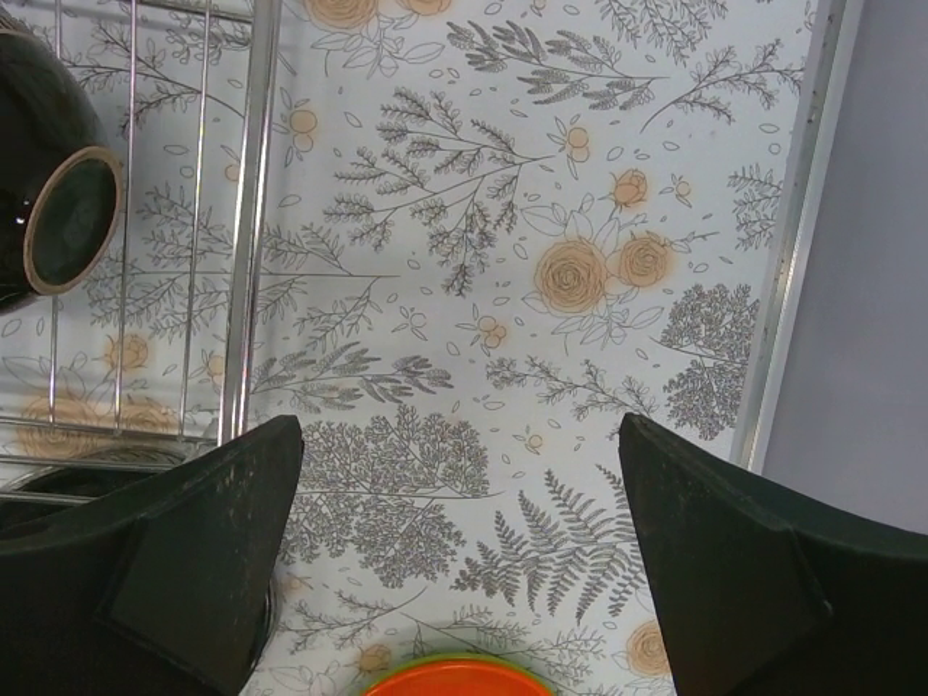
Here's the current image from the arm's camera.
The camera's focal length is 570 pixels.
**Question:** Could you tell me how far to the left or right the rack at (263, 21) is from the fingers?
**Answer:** left 9.5cm

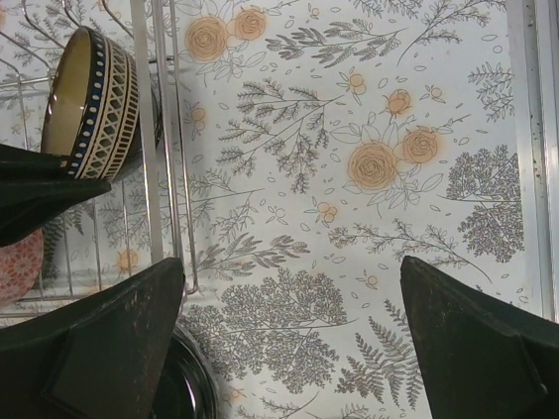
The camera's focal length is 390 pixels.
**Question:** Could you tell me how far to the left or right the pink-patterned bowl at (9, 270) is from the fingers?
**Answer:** left 24.2cm

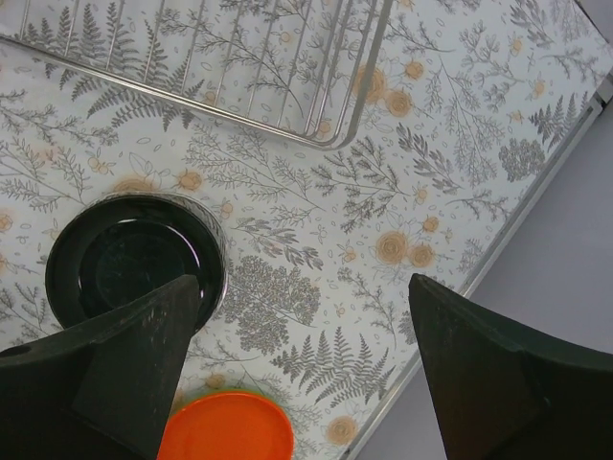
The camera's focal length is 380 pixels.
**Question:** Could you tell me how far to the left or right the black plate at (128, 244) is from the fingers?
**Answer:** left 16.4cm

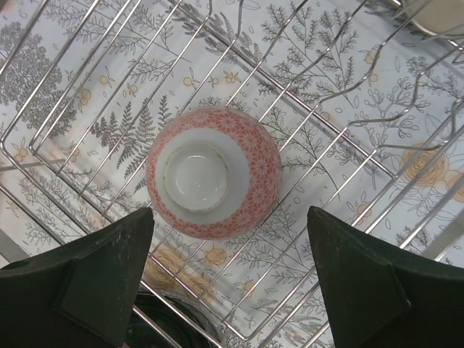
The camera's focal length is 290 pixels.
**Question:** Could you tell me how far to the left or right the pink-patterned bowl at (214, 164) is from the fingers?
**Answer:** left 1.0cm

